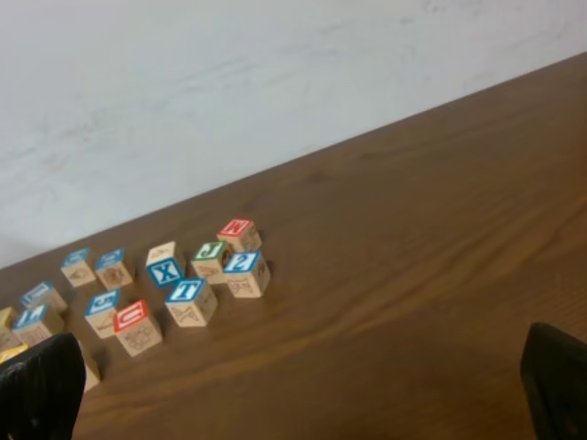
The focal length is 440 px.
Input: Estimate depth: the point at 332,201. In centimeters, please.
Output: 48.9 centimetres
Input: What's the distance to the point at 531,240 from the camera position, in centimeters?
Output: 34.0 centimetres
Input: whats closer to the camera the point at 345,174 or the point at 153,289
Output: The point at 153,289
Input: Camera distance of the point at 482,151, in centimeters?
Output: 47.5 centimetres
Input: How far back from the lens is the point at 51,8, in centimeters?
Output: 48.4 centimetres
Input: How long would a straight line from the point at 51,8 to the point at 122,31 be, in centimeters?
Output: 7.7 centimetres
